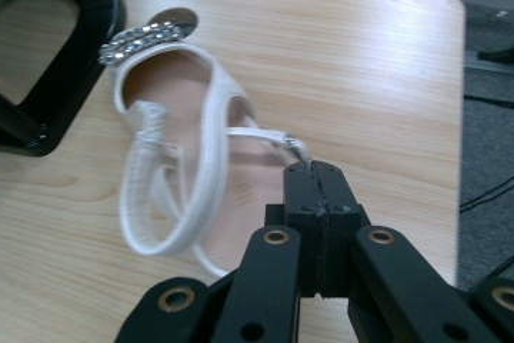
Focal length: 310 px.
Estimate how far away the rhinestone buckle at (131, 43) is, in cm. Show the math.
True span ≈ 5.7 cm
Edge pixels: (98, 57), (176, 25)
Span in the image = √((176 - 98)² + (57 - 25)²) = 84 px
Distance = focal length · true span / span in the image = 310 · 5.7 / 84 = 21.0 cm
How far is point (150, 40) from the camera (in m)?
0.206
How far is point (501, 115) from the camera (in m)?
1.162
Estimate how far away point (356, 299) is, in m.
0.077
